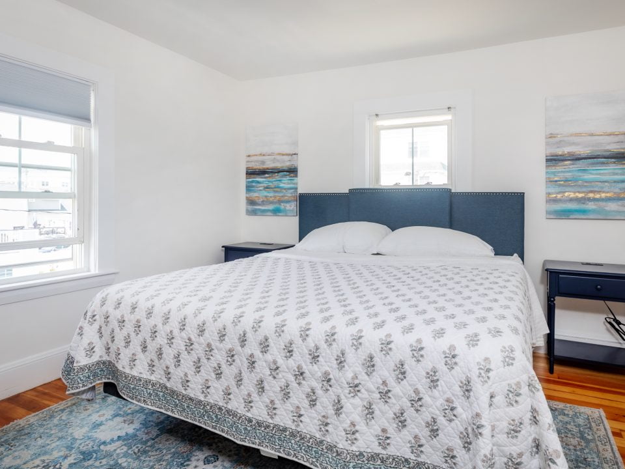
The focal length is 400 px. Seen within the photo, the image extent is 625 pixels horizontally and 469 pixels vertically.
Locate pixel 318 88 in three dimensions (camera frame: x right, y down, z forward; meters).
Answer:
(0.06, -1.40, 3.91)

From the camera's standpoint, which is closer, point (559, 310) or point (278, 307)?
point (278, 307)

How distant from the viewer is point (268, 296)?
5.67ft

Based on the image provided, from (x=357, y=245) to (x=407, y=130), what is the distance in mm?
1263

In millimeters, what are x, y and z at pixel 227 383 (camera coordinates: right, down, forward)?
(-310, 549, 1514)

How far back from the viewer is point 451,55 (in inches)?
130

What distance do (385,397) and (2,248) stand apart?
98.1 inches

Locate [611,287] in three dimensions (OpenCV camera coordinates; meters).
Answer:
(1.87, 0.33, 2.42)

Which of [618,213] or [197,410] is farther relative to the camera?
[618,213]

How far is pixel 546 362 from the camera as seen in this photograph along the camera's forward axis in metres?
2.83

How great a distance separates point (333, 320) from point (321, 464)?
46 centimetres

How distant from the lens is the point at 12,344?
256 centimetres

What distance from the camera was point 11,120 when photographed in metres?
2.58

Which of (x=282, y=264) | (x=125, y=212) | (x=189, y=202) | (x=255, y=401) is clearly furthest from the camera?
(x=189, y=202)

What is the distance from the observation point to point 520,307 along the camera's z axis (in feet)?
5.19

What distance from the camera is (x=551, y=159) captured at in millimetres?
2947

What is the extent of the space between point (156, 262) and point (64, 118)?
1256 millimetres

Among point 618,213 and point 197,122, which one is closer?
point 618,213

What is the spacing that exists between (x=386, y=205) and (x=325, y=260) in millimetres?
966

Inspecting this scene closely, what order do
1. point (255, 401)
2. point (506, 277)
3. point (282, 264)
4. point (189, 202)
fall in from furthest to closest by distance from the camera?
point (189, 202), point (282, 264), point (506, 277), point (255, 401)

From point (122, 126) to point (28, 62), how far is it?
0.68 metres

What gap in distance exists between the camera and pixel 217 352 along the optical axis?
5.03 feet

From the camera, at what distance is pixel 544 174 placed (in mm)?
2992
